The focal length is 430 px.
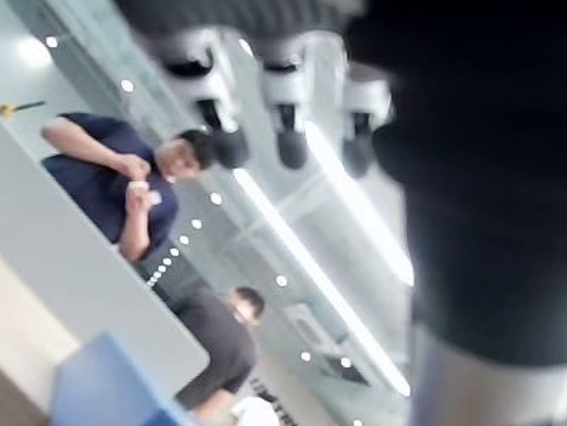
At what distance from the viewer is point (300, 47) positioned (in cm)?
14.8

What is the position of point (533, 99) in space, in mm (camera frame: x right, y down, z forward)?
(27, -12, 45)

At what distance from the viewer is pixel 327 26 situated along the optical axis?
0.230ft

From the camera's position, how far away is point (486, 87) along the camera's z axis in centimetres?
4.7

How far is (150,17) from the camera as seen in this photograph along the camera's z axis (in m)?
0.08

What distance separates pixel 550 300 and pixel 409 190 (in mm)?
23

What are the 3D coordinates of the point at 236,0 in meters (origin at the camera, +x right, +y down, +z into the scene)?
(-0.006, -0.031, 0.070)

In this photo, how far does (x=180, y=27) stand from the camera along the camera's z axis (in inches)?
3.06

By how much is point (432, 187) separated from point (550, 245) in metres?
0.02

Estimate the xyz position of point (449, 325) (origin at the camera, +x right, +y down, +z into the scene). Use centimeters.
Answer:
(2.3, 1.6, 5.7)

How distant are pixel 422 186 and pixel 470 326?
0.02 metres

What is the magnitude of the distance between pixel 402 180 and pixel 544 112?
0.02 meters

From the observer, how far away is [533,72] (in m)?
0.04

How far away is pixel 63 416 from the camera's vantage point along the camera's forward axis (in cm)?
9.5

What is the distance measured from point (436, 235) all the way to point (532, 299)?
0.049ft

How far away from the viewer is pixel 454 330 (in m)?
0.06

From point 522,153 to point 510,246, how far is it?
11 millimetres

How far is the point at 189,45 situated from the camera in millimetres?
128
